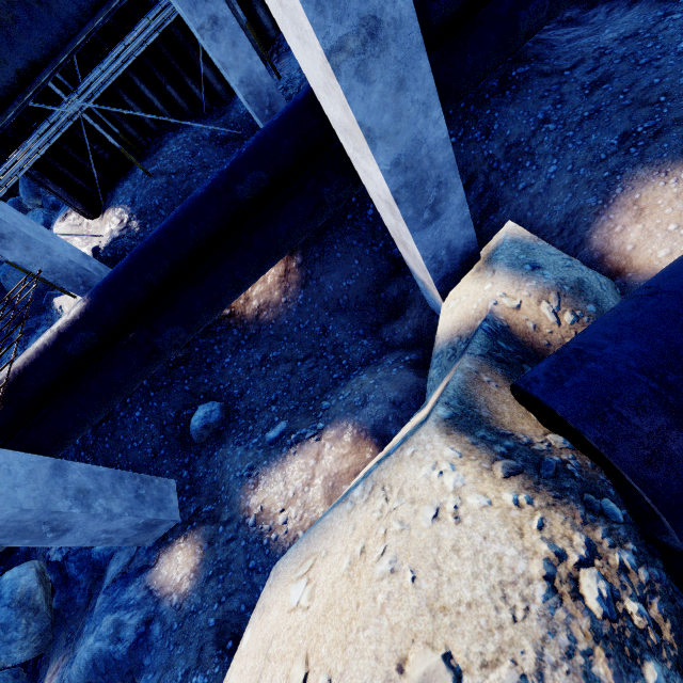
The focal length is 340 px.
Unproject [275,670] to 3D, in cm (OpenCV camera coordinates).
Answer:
(-21, 106, 110)

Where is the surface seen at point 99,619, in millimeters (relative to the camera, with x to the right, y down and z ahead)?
(-3218, 3701, 4547)

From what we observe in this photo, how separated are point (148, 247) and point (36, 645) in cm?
641

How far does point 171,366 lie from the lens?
6727mm

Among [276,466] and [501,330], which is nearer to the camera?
[501,330]

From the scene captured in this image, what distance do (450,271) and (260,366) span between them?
405 cm

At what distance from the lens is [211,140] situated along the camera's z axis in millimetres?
8758

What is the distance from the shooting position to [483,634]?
886 millimetres

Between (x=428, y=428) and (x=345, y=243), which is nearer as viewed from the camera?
(x=428, y=428)

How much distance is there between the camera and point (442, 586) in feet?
3.25

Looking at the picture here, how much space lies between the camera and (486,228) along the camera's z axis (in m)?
5.10

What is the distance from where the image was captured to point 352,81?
215cm

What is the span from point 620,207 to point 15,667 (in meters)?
11.7

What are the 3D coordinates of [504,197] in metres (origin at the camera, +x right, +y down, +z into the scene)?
(2.36, -2.08, 4.96)

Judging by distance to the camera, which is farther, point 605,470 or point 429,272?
point 429,272

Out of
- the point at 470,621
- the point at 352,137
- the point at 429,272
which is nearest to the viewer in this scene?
the point at 470,621

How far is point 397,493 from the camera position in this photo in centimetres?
125

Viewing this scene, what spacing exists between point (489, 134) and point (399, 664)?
605cm

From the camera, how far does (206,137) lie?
876 cm

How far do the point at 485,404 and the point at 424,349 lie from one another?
3.23m

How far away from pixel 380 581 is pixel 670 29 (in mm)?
7009

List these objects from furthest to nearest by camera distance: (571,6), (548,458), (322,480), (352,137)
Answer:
(571,6), (322,480), (352,137), (548,458)

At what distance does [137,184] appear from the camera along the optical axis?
8664 millimetres
